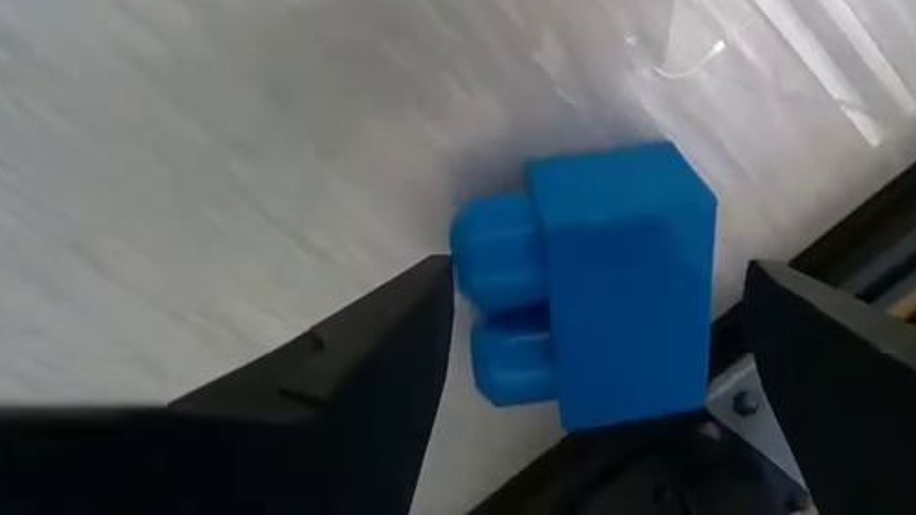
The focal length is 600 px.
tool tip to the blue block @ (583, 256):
2 cm
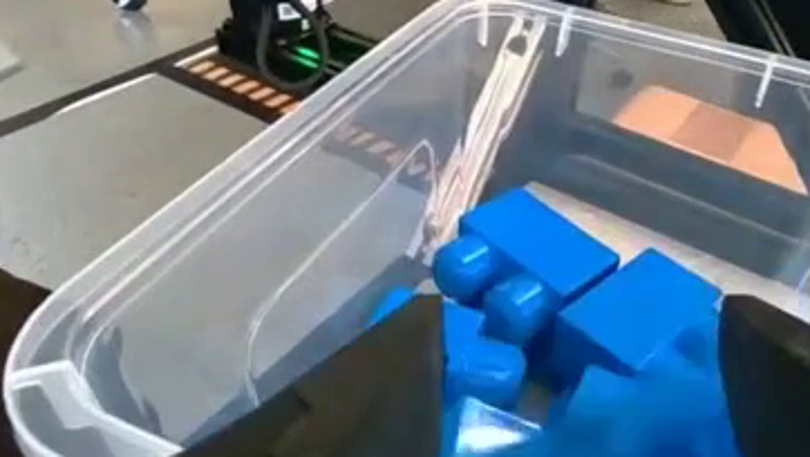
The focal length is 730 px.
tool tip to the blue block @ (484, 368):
16 cm
